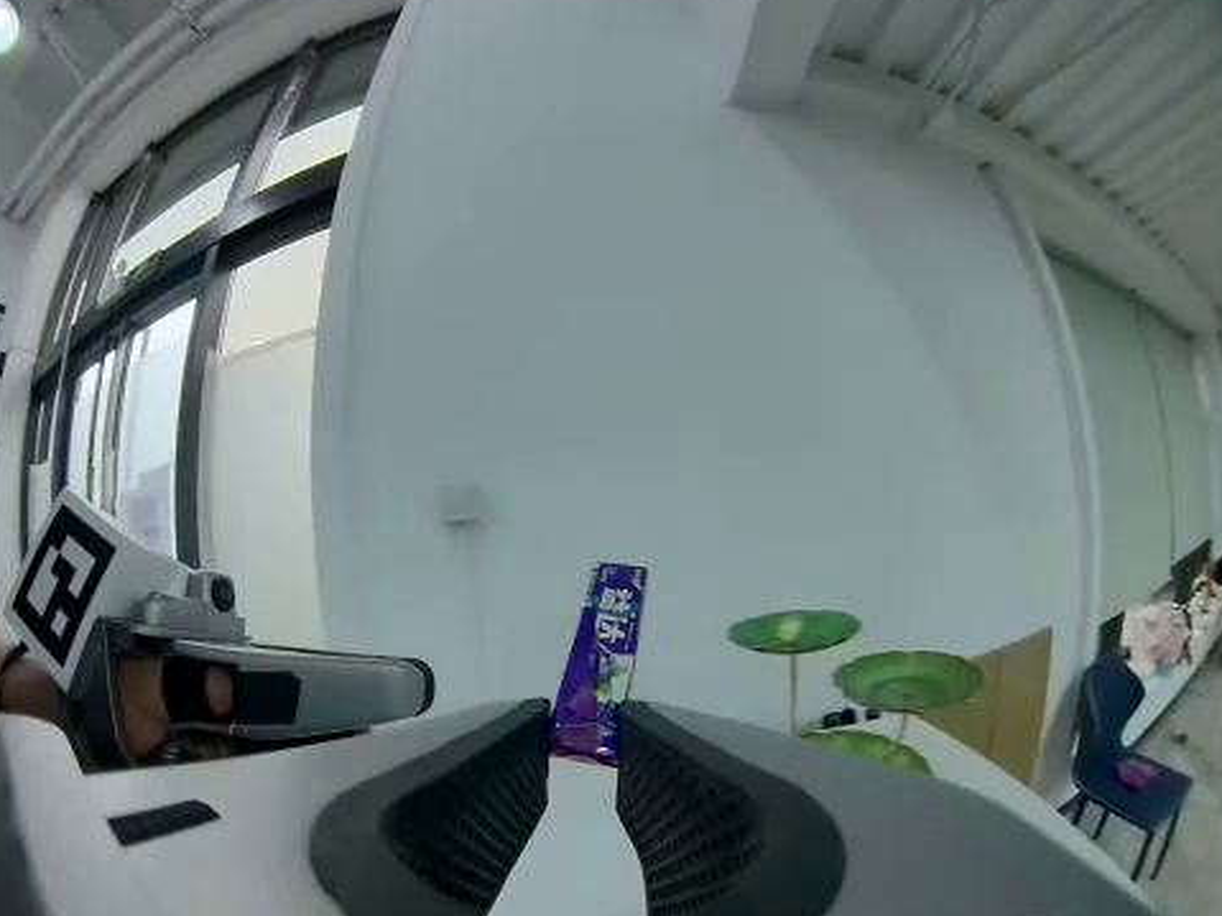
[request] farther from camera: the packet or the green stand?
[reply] The green stand
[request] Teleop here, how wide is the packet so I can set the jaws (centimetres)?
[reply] 2.0 cm
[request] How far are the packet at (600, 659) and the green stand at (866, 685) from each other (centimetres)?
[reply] 52.7 cm
